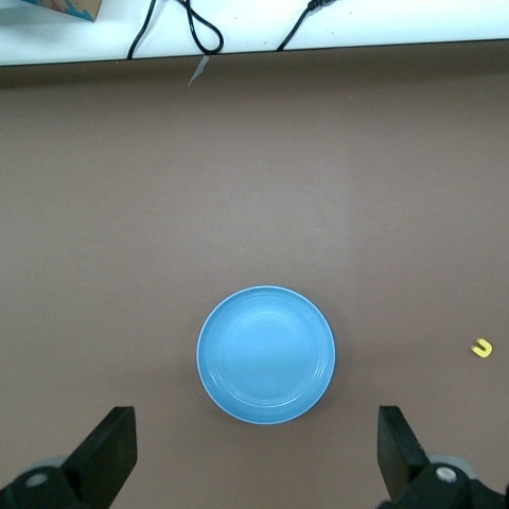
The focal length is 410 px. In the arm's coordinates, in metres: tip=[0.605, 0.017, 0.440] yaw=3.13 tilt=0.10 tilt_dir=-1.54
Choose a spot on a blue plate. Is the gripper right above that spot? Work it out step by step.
Blue plate: pixel (265, 350)
Where the gripper would land: (279, 304)
Offset right in the image ~ -0.021 m
Offset up in the image ~ -0.067 m
Image right, in the arm's axes = (cos(yaw), sin(yaw)) = (cos(3.13), sin(3.13)) = (-1.000, 0.012)
Image up, in the arm's axes = (-sin(yaw), cos(yaw)) = (-0.012, -1.000)
Move = offset right * image right + offset up * image up = -0.021 * (-1.000, 0.012) + (-0.067) * (-0.012, -1.000) = (0.022, 0.067) m
Goal = tip + move = (0.605, 0.017) + (0.022, 0.067) = (0.627, 0.084) m
Distance to move = sqrt(0.022**2 + 0.067**2) = 0.071 m
Lined up (within 0.02 m)? 0.071 >= 0.02, so no
